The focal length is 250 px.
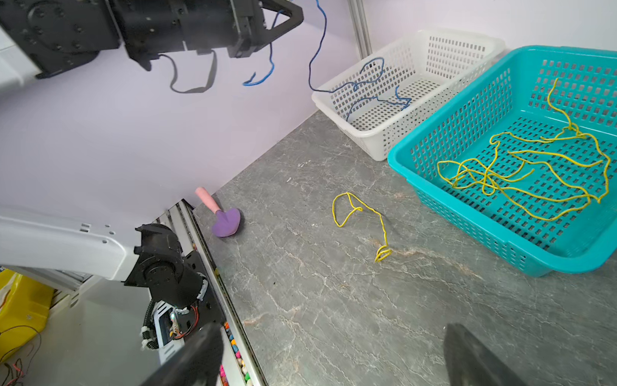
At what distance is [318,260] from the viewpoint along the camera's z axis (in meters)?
0.447

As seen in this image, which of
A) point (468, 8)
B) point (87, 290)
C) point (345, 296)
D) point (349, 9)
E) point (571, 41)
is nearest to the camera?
point (345, 296)

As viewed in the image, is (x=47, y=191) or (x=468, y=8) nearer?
(x=468, y=8)

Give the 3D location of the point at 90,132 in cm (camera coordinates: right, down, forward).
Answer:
(-45.6, -11.9, 58.7)

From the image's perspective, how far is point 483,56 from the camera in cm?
49.4

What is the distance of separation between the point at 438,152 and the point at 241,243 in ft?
1.384

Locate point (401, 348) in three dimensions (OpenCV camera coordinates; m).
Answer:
(0.119, 0.185, 0.313)

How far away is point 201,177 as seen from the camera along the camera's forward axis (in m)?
0.740

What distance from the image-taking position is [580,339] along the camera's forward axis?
246 mm

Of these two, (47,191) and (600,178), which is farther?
(47,191)

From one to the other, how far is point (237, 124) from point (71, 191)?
1.273 ft

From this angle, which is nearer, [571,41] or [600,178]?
[600,178]

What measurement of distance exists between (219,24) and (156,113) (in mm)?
407

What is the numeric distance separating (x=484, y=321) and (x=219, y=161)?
687mm

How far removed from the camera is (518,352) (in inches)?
10.34

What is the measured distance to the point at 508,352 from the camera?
0.266m

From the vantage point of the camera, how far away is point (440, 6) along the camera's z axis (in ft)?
1.913

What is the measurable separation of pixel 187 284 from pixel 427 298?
0.387m

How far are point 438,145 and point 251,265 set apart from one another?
15.72 inches

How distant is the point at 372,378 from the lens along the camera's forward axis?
1.007 feet

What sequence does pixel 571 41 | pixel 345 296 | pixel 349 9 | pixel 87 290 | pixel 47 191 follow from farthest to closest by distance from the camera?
1. pixel 349 9
2. pixel 87 290
3. pixel 47 191
4. pixel 571 41
5. pixel 345 296

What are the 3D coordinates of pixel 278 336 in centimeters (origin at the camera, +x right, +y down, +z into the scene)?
(-4.3, 20.3, 39.1)

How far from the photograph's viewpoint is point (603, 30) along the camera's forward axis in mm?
385
